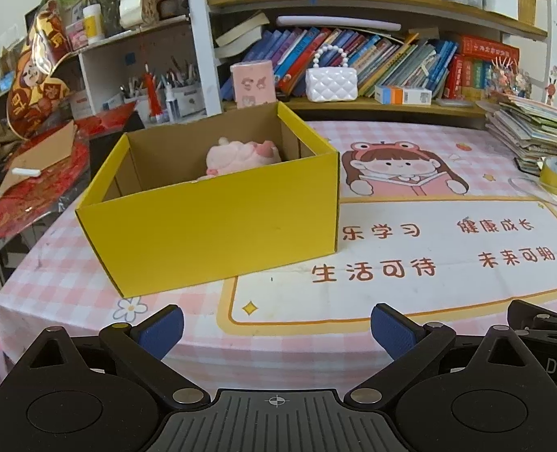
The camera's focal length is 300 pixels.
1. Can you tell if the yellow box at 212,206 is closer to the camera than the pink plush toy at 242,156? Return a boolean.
True
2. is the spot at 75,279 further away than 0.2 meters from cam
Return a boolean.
True
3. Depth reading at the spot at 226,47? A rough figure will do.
It's 0.64 meters away.
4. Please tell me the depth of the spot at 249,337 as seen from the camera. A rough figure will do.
The camera is 0.25 meters from the spot at 249,337.
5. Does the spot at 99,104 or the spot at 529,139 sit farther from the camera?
The spot at 99,104, it's more distant.
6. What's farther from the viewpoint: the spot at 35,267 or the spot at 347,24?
The spot at 347,24 is further away.
